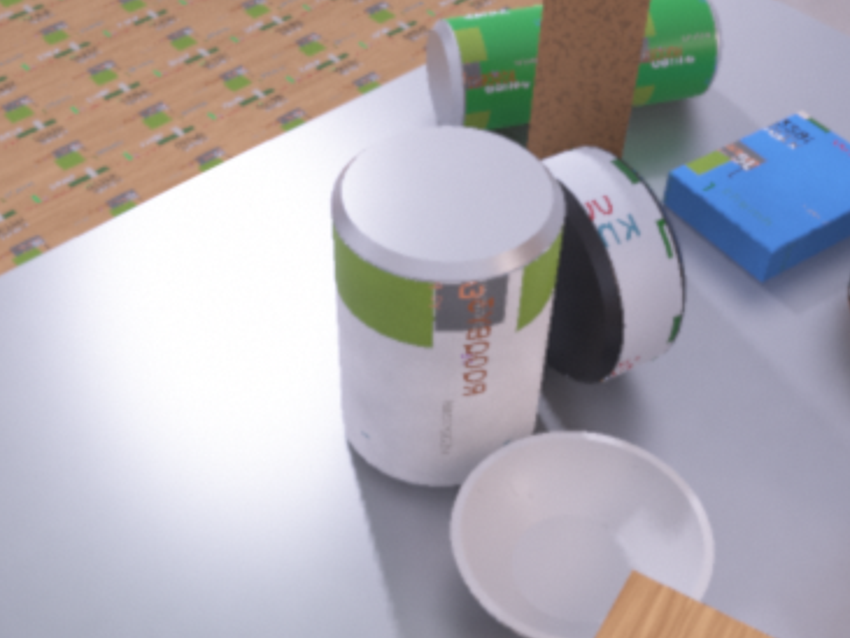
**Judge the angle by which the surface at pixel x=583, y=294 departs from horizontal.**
90 deg

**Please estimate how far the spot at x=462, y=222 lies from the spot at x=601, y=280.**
0.068 m

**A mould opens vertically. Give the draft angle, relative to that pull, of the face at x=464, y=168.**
90 deg

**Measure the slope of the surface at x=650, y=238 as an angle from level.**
39 deg

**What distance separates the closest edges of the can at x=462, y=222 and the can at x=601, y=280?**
0.012 m

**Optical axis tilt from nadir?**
45 deg

